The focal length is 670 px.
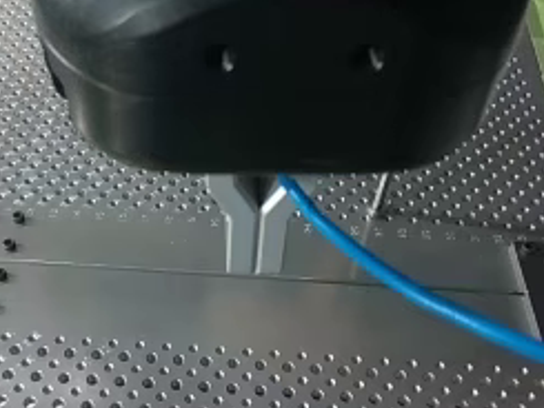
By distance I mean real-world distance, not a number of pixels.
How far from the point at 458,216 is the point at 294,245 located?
0.150m

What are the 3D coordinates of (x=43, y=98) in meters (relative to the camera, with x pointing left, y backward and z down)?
(0.230, -0.665, -0.107)

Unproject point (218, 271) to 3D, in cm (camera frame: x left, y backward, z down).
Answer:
(4.3, -54.1, 5.5)

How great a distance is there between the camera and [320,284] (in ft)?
1.778

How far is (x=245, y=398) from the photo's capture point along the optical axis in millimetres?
470

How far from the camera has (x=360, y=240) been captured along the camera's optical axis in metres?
0.578

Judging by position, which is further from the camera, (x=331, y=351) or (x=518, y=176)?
(x=518, y=176)

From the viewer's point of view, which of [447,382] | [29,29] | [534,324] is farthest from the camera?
[29,29]

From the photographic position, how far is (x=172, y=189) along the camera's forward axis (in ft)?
1.958

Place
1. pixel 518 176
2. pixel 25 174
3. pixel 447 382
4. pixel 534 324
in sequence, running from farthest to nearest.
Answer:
pixel 518 176 → pixel 25 174 → pixel 534 324 → pixel 447 382

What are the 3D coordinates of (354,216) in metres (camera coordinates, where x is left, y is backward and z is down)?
(-0.071, -0.596, 0.011)

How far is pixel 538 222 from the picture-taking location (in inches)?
23.99

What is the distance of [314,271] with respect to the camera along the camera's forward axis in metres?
0.551

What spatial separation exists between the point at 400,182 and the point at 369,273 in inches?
4.40

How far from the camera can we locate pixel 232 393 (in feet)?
1.545

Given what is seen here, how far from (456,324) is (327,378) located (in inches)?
4.44

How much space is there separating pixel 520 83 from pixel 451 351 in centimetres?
35.2

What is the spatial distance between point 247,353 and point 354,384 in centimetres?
7.9

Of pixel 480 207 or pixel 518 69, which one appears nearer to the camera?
pixel 480 207

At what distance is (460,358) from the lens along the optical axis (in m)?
0.509

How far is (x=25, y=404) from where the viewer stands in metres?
0.451

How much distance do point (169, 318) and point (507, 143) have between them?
375mm

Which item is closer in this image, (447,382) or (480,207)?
(447,382)
